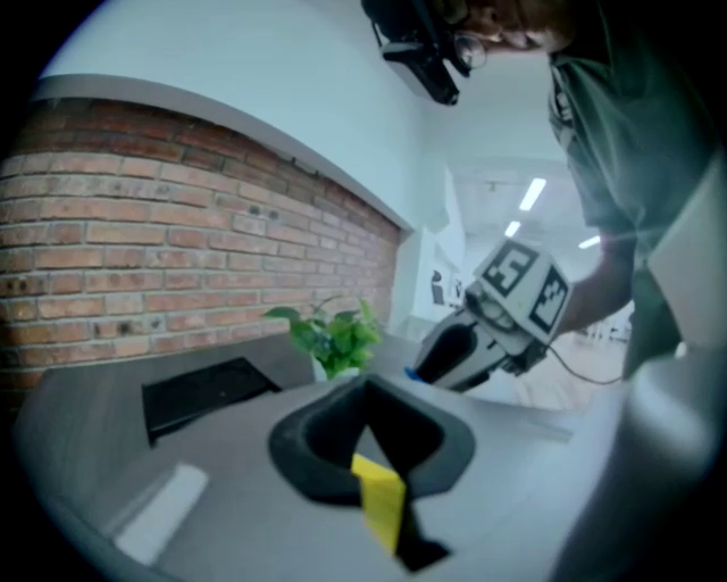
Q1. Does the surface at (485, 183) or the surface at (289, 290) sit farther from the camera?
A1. The surface at (485, 183).

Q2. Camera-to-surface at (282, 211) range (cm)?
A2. Approximately 55 cm.

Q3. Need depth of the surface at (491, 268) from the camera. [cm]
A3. Approximately 15 cm.

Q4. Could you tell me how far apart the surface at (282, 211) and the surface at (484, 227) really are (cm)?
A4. Approximately 624 cm.

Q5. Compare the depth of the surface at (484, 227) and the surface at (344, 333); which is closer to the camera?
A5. The surface at (344, 333).

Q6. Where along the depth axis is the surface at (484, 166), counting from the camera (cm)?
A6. Approximately 111 cm.

